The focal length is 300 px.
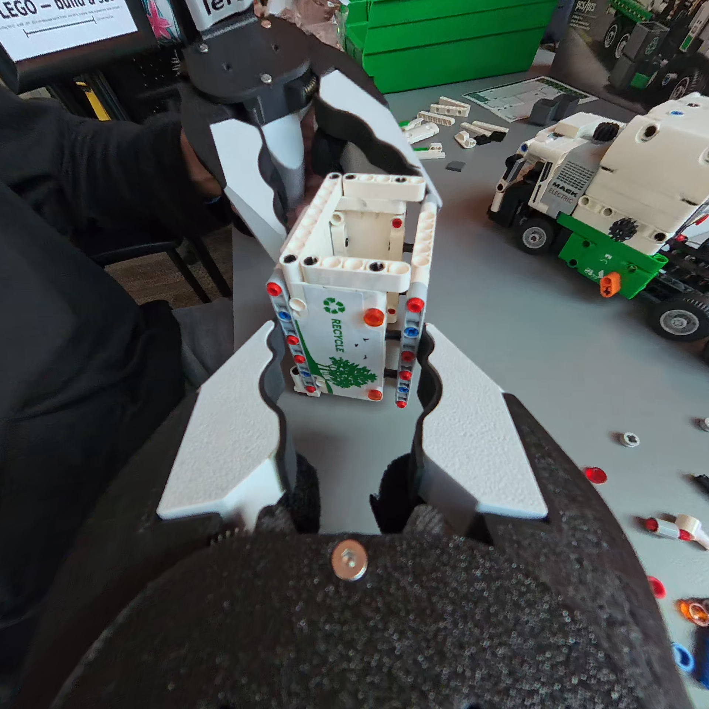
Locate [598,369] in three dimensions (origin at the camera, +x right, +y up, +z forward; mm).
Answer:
(156, -10, 191)

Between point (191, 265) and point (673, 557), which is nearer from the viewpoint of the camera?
point (673, 557)

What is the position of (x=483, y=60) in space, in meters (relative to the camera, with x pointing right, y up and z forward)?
(0.201, 0.459, 0.465)

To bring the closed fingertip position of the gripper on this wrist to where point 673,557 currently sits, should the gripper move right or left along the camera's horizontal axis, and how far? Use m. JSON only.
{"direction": "right", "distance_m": 0.147}

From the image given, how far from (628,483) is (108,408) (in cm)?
37.2

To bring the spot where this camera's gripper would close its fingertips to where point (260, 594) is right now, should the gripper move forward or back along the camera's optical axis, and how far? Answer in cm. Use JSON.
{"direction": "back", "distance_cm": 10.7}

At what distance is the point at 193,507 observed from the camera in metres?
0.061

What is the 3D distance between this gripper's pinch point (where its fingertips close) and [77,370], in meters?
0.250

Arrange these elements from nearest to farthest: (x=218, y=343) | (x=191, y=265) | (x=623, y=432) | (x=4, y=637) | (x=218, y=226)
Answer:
1. (x=623, y=432)
2. (x=4, y=637)
3. (x=218, y=226)
4. (x=218, y=343)
5. (x=191, y=265)

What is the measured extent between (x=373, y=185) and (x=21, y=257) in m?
0.277

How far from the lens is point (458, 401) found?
0.286 ft

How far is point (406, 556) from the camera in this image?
5.0cm

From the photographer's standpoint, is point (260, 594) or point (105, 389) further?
point (105, 389)

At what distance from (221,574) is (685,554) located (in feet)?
0.664

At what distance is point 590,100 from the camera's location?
0.411 metres

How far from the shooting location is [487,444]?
7.4cm

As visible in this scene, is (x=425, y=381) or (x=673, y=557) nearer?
(x=425, y=381)

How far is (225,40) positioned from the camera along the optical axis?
17.1 centimetres

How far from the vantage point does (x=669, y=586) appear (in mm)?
131

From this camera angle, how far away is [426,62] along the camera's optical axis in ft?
1.487

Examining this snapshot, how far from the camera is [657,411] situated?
17.4cm

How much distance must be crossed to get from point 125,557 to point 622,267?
0.278m

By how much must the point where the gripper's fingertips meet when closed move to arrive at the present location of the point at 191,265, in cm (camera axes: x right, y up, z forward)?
(-75.4, 39.9, 122.8)

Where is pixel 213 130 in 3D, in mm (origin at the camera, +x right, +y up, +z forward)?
(-77, 122, 162)

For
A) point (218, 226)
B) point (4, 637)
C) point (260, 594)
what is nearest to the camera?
point (260, 594)

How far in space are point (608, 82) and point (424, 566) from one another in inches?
24.57

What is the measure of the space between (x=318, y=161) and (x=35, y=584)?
0.348 metres
